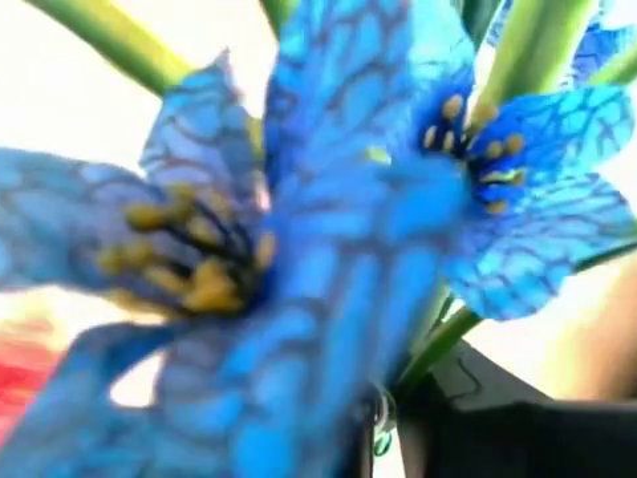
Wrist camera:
3D dist pixel (45, 73) to pixel (205, 243): 25.2 centimeters
pixel (98, 149) camera distance: 26.7 centimeters
farther from camera (pixel (45, 73) vs pixel (162, 226)): Pixel (45, 73)
pixel (205, 243) depth: 7.7 centimeters
closest to lens, pixel (214, 174) or pixel (19, 137): Pixel (214, 174)
